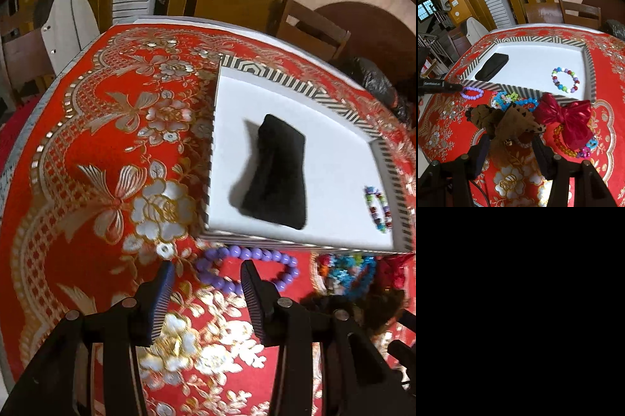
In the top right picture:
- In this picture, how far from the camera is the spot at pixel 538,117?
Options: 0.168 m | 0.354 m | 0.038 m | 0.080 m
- 0.168 m
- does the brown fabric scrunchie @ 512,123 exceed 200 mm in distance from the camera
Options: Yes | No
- No
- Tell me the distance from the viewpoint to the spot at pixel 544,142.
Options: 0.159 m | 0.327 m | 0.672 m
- 0.159 m
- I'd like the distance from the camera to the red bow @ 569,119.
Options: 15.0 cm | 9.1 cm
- 15.0 cm
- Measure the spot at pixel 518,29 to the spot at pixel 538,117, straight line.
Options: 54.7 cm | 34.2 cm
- 54.7 cm
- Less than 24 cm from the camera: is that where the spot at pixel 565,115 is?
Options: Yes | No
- Yes
